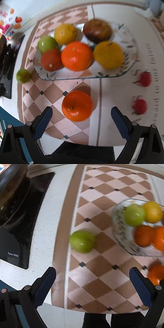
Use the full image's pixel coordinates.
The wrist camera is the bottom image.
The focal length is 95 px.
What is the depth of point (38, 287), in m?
0.07
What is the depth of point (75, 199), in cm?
27.4
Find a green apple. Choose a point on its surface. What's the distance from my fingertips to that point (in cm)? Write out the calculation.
Where the fingertips would meet: pixel (91, 265), depth ≈ 13.1 cm
Green apple: pixel (82, 241), depth ≈ 19.5 cm
Ahead = object depth − fingertip depth = 19.5 − 13.1 = 6.4 cm
Right of the fingertips ≈ -2.0 cm
Down from the fingertips ≈ -3.2 cm
Total distance = √(ahead² + right² + down²) = √(6.4² + (-2.0)² + (-3.2)²) = 7.4 cm
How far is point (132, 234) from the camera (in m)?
0.23
